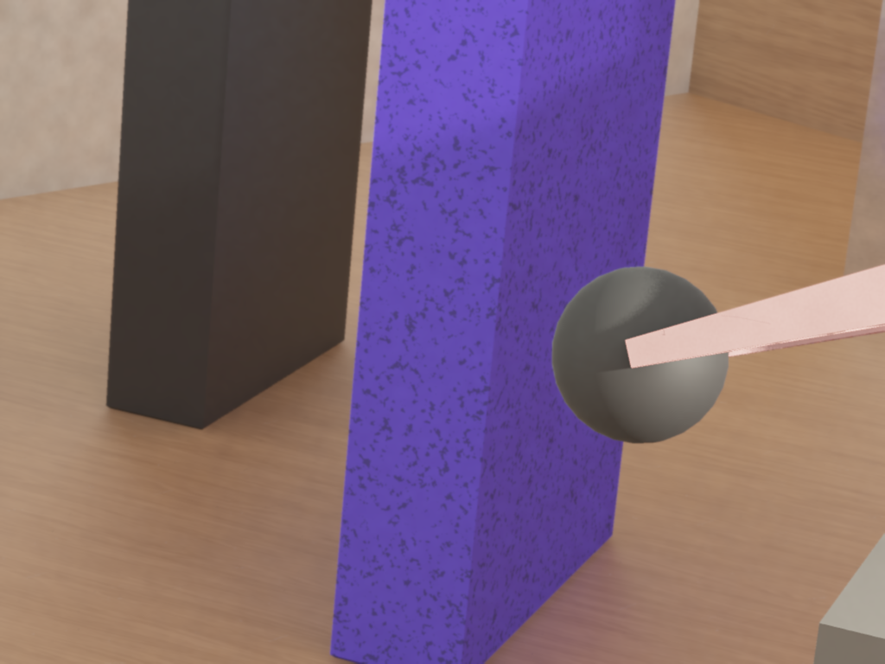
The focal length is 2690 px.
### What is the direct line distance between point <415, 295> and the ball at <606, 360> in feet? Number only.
6.4

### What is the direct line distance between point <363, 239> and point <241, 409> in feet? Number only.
2.7

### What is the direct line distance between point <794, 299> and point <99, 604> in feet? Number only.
7.4

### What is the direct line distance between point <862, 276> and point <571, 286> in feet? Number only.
7.1

